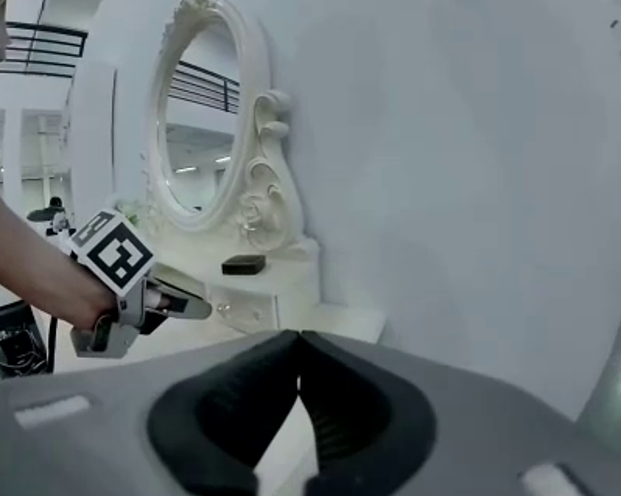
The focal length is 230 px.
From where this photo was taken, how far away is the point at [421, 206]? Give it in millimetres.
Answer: 343 millimetres
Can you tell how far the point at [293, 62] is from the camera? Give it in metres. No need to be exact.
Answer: 0.39 metres
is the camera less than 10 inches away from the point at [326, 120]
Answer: no
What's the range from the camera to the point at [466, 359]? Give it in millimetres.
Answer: 350 millimetres
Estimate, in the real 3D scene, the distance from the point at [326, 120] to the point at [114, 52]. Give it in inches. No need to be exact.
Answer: 71 inches
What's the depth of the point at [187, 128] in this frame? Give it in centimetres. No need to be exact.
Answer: 62 centimetres
